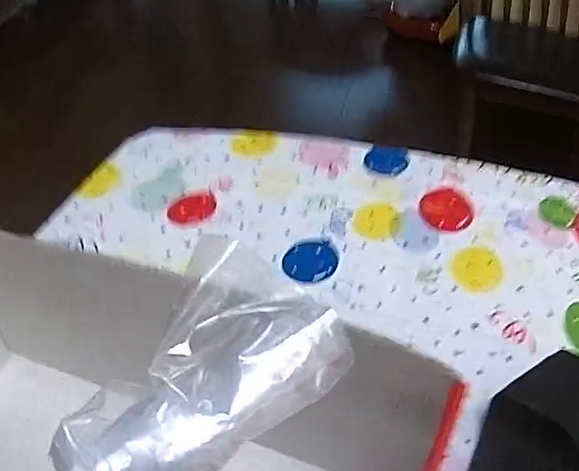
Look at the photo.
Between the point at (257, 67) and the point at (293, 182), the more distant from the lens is the point at (257, 67).
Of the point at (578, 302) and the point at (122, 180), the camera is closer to the point at (578, 302).
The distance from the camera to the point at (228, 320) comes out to 0.153 meters.
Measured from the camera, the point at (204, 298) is 0.158 meters away.
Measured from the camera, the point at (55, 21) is 2.811 meters away.
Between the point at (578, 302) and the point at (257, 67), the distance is 1.984 meters.
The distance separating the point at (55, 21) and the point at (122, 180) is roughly 2.658 meters.
